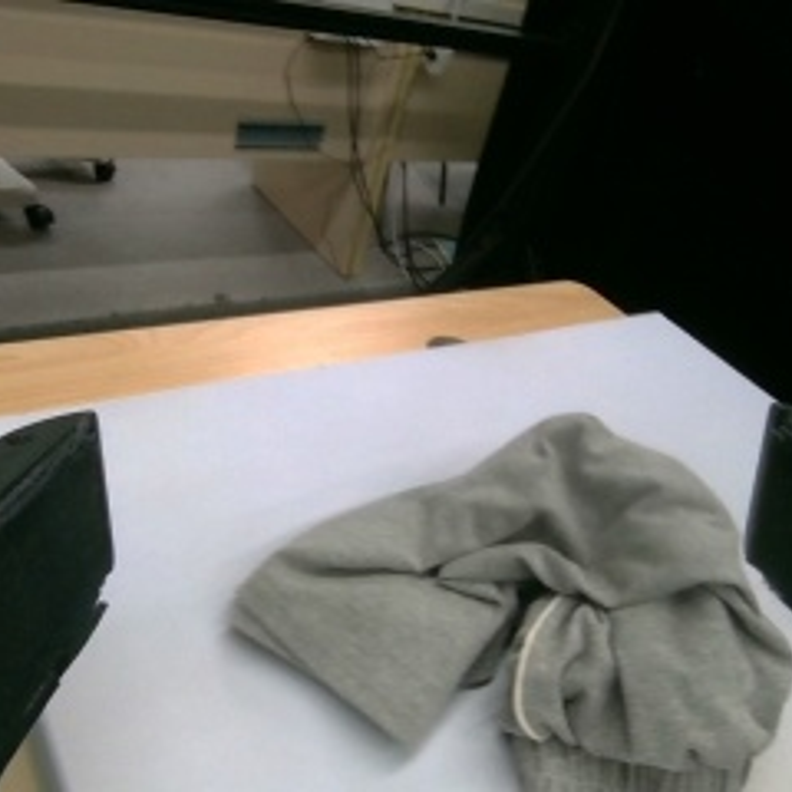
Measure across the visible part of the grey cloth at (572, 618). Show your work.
Real size ≈ 20.5 cm
Opposite edges: (360, 508), (776, 724)
Apparent size = sqrt((776 - 360)^2 + (724 - 508)^2) = 469 px
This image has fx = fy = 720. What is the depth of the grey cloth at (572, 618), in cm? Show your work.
Distance from the camera = focal length * real size / apparent size = 720 * 20.5 / 469 = 31.5 cm
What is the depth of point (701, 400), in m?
0.611
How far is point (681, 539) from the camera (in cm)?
31.0
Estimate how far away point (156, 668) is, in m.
0.314
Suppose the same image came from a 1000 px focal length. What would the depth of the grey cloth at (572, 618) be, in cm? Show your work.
Distance from the camera = focal length * real size / apparent size = 1000 * 20.5 / 469 = 43.7 cm
